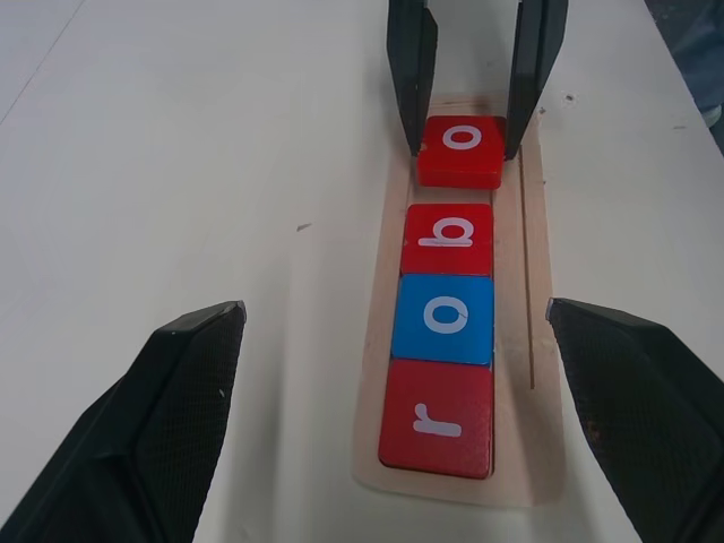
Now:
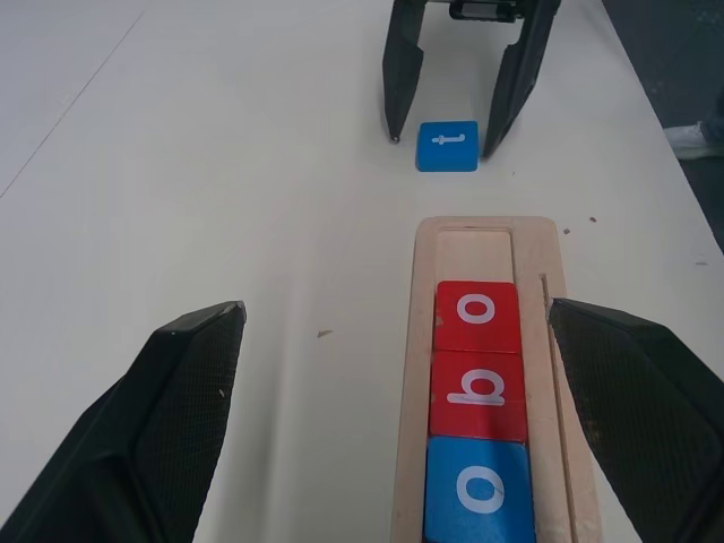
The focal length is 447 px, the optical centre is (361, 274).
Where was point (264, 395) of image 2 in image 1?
[246, 264]
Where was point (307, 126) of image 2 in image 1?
[284, 25]
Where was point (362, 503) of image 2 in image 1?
[339, 345]
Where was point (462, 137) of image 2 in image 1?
moved
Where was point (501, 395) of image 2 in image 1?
[469, 237]
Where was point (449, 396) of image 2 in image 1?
[419, 242]
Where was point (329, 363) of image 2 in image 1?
[308, 232]
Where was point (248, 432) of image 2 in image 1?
[232, 296]
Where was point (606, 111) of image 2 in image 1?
out of view
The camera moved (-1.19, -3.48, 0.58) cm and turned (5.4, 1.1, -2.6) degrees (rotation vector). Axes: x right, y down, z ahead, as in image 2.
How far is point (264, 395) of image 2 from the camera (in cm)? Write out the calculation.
In image 1: (246, 264)
Lens distortion: small
Corrected for the turn = (246, 264) rotated by (-5.4, -1.1, 2.6) degrees = (236, 301)
Shift in y = 301 - 395 = -94 px
Pixels from centre = 301 - 274 = 27 px
Depth = (focal length * move down - pixels from centre * move ahead) / shift = (447 * (-3.48) - 27 * 0.58) / (-94) = (-1555.56 - 15.66) / (-94) = -1571.22 / (-94) = 16.7 cm
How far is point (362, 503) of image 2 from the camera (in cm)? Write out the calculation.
In image 1: (339, 345)
Lens distortion: small
Corrected for the turn = (339, 345) rotated by (-5.4, -1.1, 2.6) degrees = (326, 388)
Shift in y = 388 - 503 = -115 px
Pixels from centre = 388 - 274 = 114 px
Depth = (focal length * move down - pixels from centre * move ahead) / shift = (447 * (-3.48) - 114 * 0.58) / (-115) = (-1555.56 - 66.12) / (-115) = -1621.68 / (-115) = 14.1 cm
